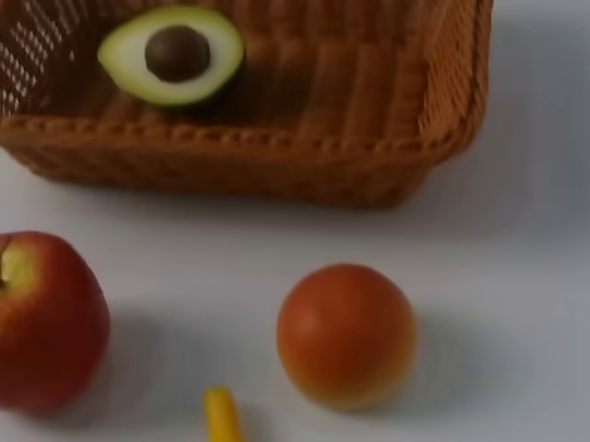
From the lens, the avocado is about 53.9 cm away.
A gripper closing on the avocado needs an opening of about 9.0 cm.
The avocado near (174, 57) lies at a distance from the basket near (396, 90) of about 13.9 cm.
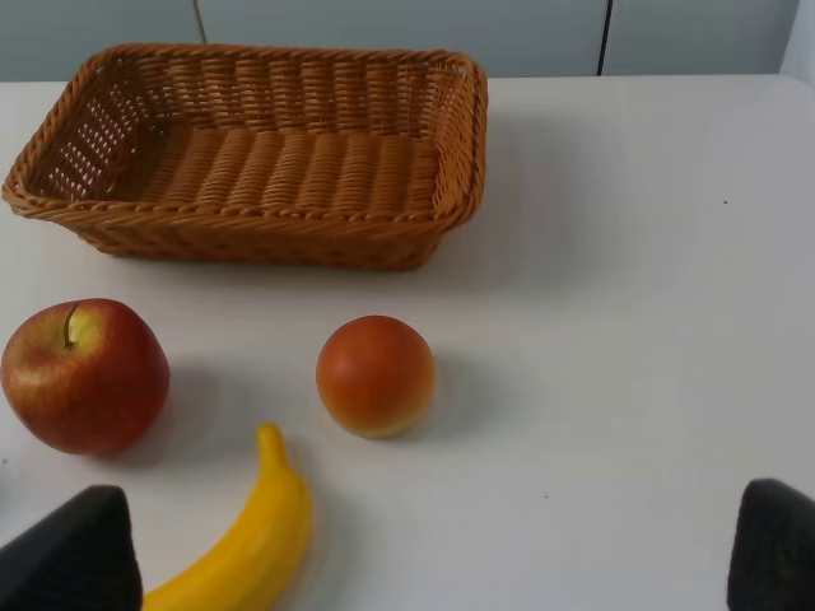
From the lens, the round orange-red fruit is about 40.2 cm away.
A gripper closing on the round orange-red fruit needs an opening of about 6.5 cm.
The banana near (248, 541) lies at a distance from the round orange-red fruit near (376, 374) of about 10.2 cm.
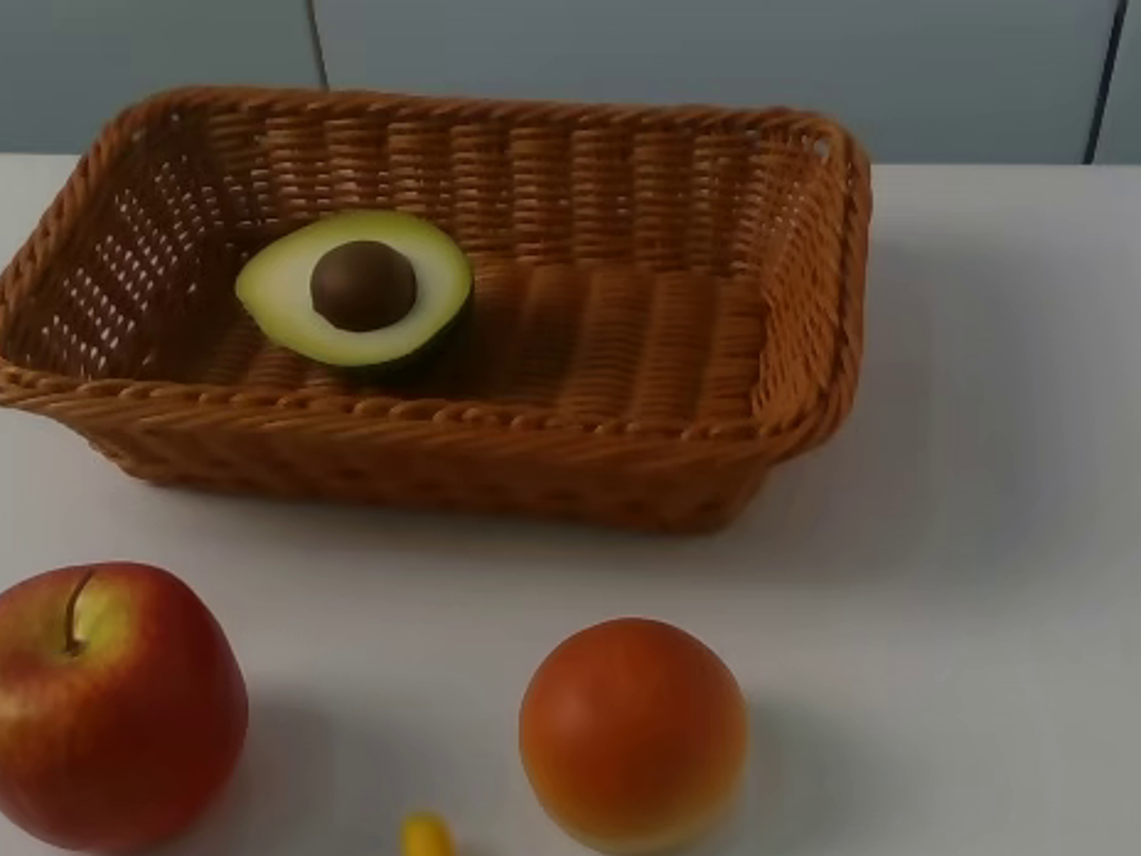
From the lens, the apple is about 39.4 cm away.
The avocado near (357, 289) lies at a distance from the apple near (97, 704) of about 21.5 cm.
